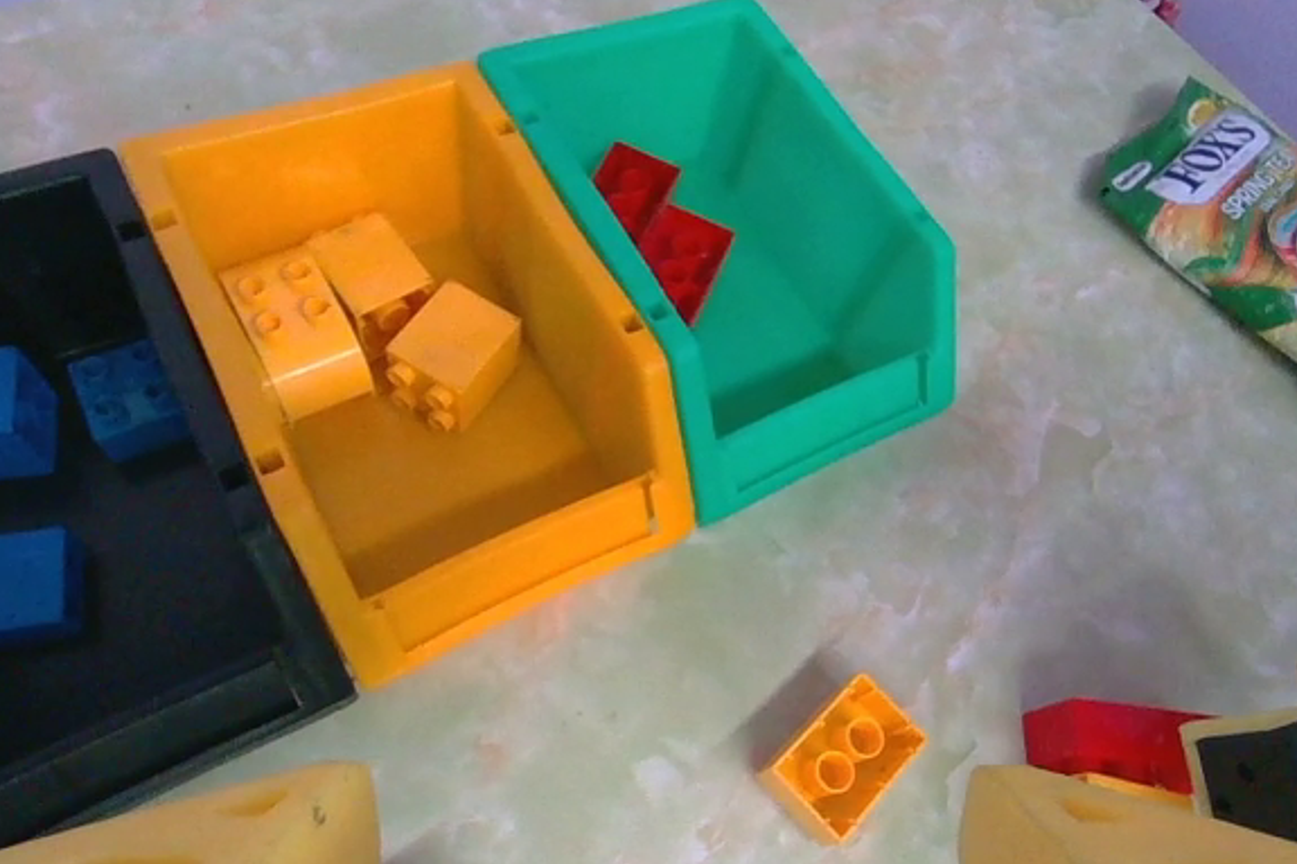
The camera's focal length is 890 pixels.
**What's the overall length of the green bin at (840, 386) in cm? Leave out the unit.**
18.5

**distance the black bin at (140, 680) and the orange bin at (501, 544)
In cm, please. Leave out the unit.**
12.4

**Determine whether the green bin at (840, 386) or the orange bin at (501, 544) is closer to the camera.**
orange bin

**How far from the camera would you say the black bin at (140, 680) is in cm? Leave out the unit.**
28.0

